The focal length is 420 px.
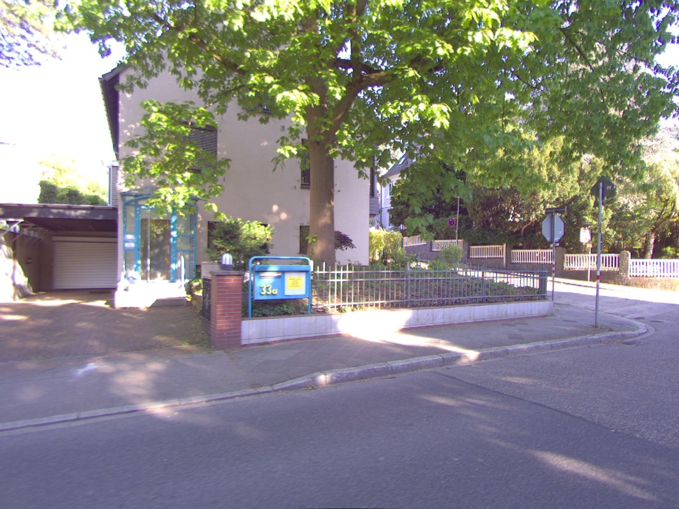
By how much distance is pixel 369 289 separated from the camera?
30.3 ft

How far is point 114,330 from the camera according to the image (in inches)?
307

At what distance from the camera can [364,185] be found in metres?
17.3

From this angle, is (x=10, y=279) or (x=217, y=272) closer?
(x=217, y=272)

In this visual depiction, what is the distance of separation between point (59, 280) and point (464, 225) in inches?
939

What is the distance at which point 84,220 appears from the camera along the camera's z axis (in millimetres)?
16627

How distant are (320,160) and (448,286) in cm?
444

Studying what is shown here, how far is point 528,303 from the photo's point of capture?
34.1ft

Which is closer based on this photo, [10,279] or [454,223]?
[10,279]

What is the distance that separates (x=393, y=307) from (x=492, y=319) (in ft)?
8.78

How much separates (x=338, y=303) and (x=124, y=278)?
7531 mm

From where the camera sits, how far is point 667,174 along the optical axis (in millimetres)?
19991

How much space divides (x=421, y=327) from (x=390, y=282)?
1.90 meters

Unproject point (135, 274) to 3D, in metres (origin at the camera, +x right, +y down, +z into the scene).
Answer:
(-6.00, 0.55, 12.46)

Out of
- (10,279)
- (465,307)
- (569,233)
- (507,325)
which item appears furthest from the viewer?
(569,233)

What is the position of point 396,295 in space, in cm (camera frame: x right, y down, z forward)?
(118, 83, 869)

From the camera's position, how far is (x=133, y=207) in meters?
12.4

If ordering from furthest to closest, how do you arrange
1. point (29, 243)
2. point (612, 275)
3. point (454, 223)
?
point (454, 223) → point (612, 275) → point (29, 243)

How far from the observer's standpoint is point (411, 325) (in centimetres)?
856

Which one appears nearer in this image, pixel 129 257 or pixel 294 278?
pixel 294 278

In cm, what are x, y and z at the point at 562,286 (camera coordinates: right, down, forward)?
(941, 132, 1732)

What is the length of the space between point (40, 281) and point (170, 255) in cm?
1052

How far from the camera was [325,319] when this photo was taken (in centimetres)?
764
